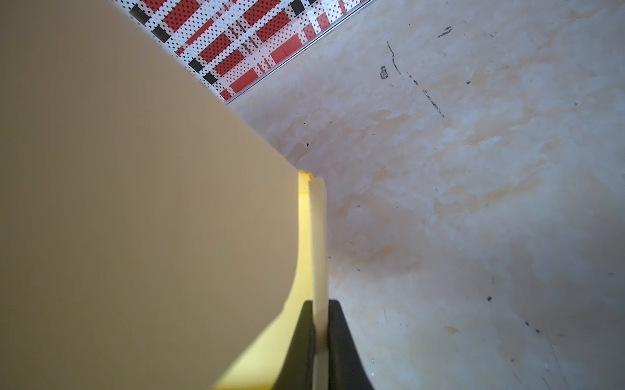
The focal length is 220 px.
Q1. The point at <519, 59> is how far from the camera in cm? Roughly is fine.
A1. 20

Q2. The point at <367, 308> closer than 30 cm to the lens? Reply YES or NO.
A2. YES

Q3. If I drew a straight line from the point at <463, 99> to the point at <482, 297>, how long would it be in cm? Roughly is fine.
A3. 17

